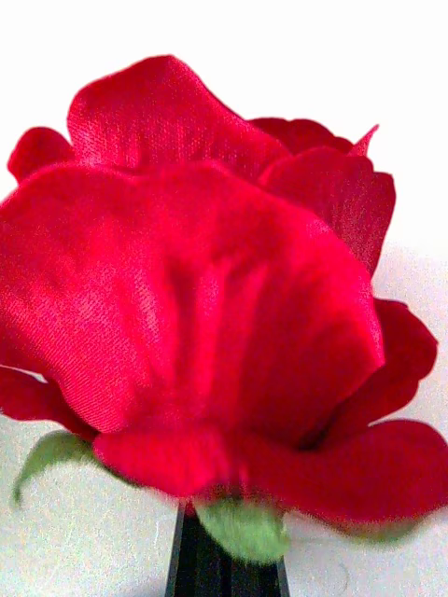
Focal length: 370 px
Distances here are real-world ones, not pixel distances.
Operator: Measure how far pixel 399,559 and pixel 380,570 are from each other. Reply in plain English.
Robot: ~7 mm
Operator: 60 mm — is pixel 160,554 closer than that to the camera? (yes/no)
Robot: no
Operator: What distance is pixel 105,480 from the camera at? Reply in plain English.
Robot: The camera is 110 mm from pixel 105,480.
